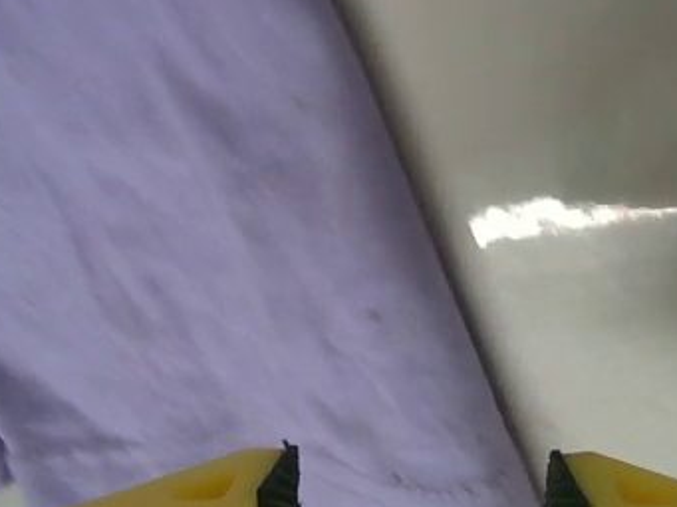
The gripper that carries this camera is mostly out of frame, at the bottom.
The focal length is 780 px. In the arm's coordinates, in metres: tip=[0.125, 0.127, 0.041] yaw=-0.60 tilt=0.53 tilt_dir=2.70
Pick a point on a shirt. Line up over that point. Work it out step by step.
Shirt: pixel (80, 126)
Spot straight below the gripper: (533, 332)
Error right in the picture: about -0.096 m
Error up in the picture: about 0.011 m
Picture right, in the arm's axes = (cos(yaw), sin(yaw)) = (cos(-0.60), sin(-0.60)) = (0.825, -0.565)
Picture up, in the arm's axes = (-sin(yaw), cos(yaw)) = (0.565, 0.825)
Move = error right * picture right + error up * picture up = -0.096 * (0.825, -0.565) + 0.011 * (0.565, 0.825) = (-0.073, 0.063) m
New position = tip + move = (0.125, 0.127) + (-0.073, 0.063) = (0.052, 0.190) m
Distance to move = sqrt((-0.073)^2 + 0.063^2) = 0.096 m
Lined up to begin with (within 0.02 m)? 0.096 >= 0.02, so no
